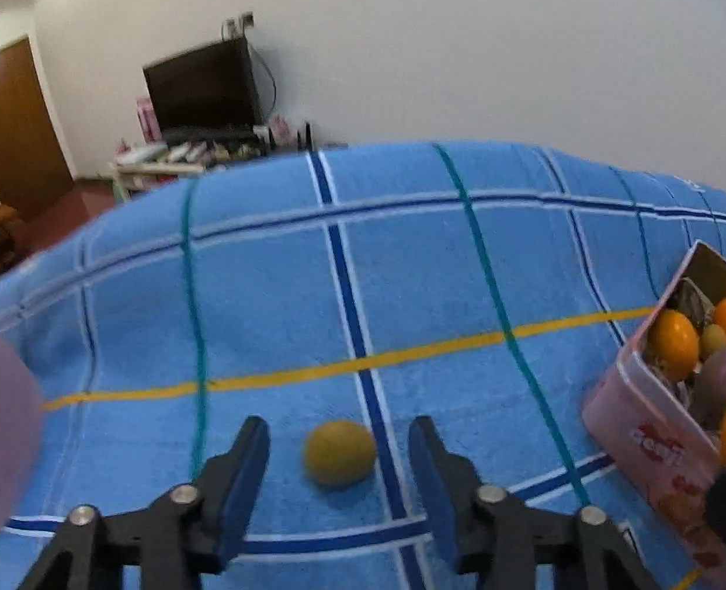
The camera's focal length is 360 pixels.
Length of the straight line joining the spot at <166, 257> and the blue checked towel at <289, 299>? 7.5 centimetres
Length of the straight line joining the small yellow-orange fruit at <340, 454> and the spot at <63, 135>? 436.8 centimetres
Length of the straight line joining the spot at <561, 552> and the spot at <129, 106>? 285.4 centimetres
